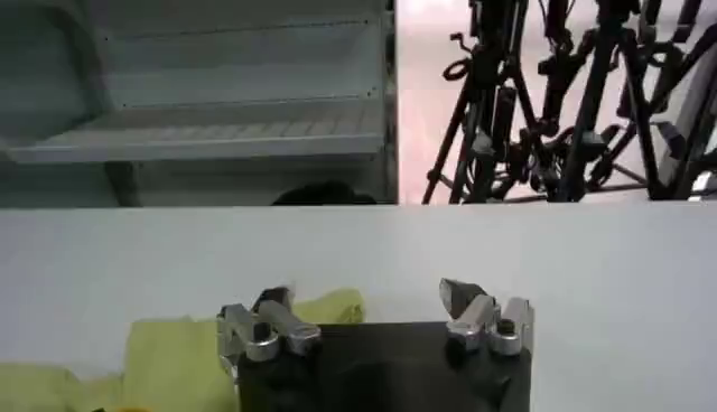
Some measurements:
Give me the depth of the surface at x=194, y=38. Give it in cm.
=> Roughly 107.1 centimetres.
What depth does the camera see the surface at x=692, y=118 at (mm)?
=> Roughly 1037 millimetres.
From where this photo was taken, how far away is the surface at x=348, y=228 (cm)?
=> Roughly 34.7 centimetres.
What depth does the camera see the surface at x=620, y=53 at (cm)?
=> Roughly 85.2 centimetres.
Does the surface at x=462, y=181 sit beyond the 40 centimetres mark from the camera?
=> Yes.
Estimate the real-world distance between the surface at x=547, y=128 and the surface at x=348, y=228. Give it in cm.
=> Roughly 72.7 centimetres.
